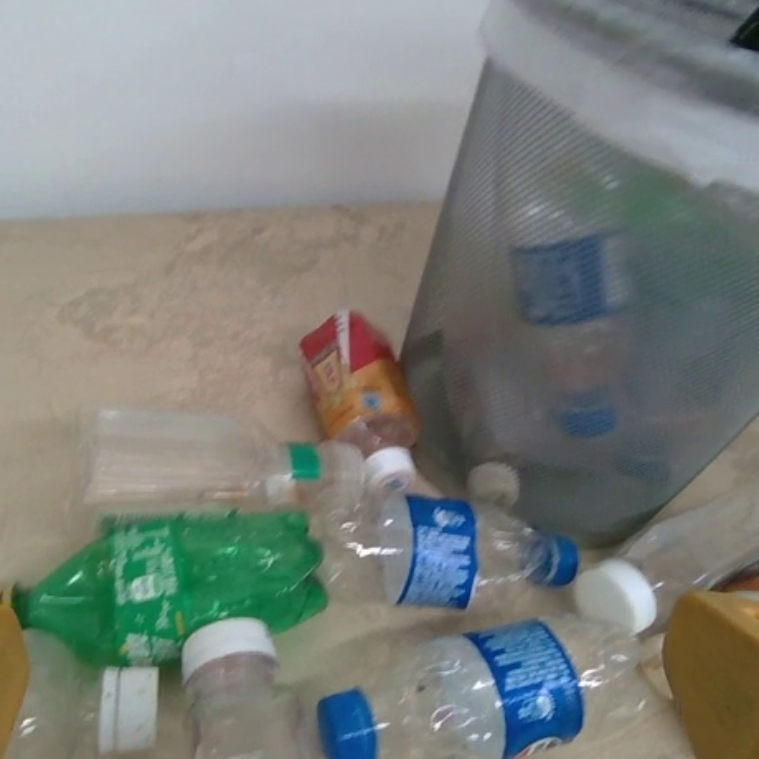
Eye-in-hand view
To put the blue-labelled bottle near x=568, y=278 where the bin near x=736, y=215 is, should it go right or left in the photo?
right
Would the fingertips overshoot the bin near x=736, y=215 if the gripper advanced 10 inches?
Yes
So the gripper's too far from the bin near x=736, y=215 — which way should it move in the image, up or down?
up
